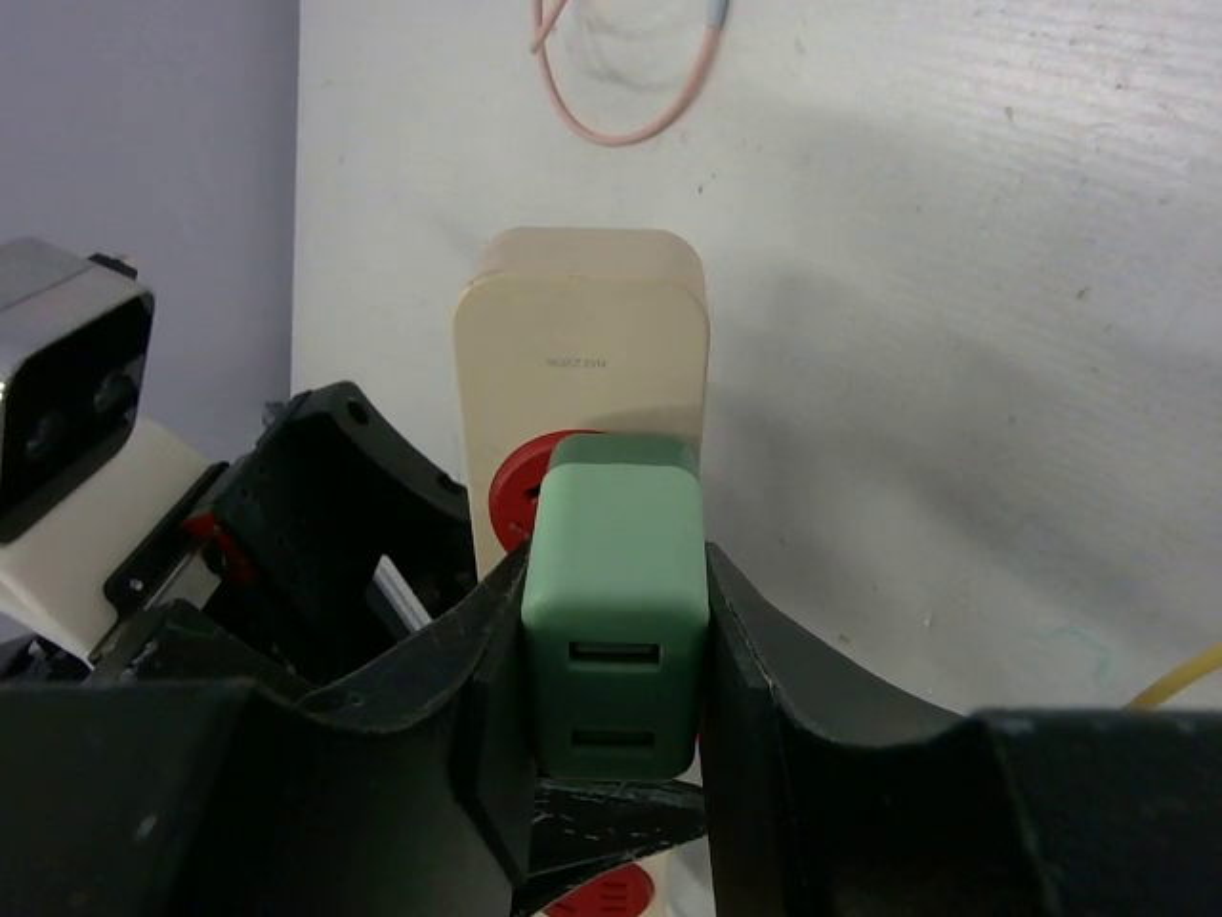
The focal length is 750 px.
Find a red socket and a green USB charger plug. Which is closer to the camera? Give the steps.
Red socket: at (512, 493), depth ~ 14.5 cm
Green USB charger plug: at (611, 612), depth ~ 10.7 cm
Depths: 10.7 < 14.5
Closer: green USB charger plug
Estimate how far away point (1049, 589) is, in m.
0.173
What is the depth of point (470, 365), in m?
0.133
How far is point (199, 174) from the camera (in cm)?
50.9
